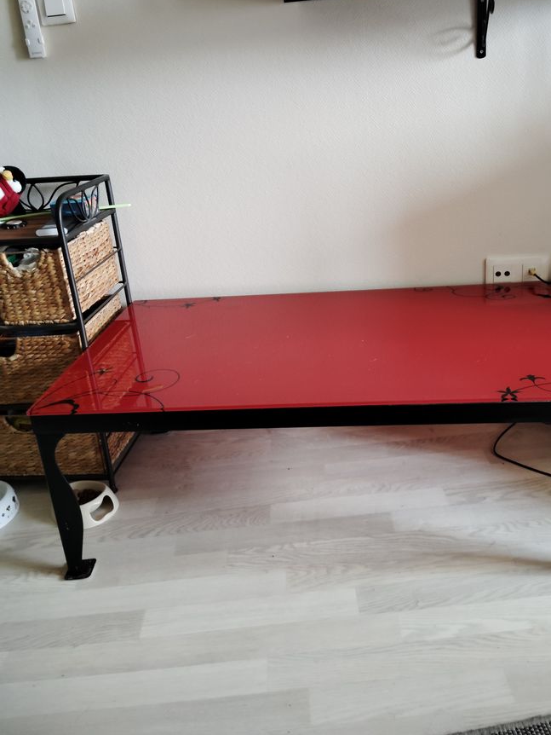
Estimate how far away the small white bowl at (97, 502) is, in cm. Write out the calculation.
Endpoints: (81, 480), (96, 527)
Real span ≈ 11.3 cm
Apparent span = sqrt((96 - 81)^2 + (527 - 480)^2) = 49 px
Focal length ≈ 690 px
Depth = focal length * real span / apparent span = 690 * 11.3 / 49 = 159.1 cm
